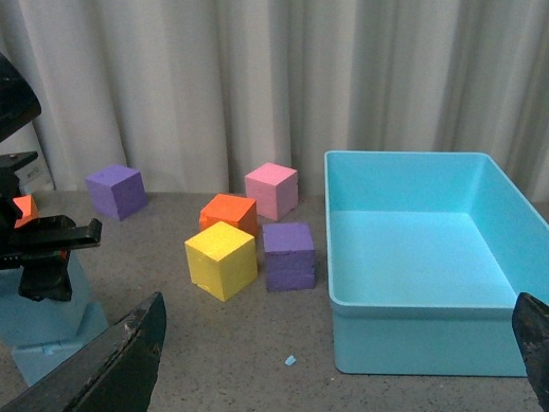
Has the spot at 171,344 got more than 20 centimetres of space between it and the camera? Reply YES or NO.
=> YES
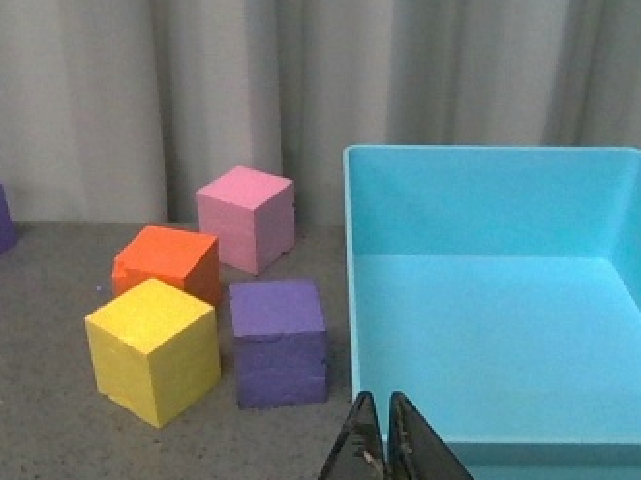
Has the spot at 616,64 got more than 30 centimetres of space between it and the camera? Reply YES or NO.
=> YES
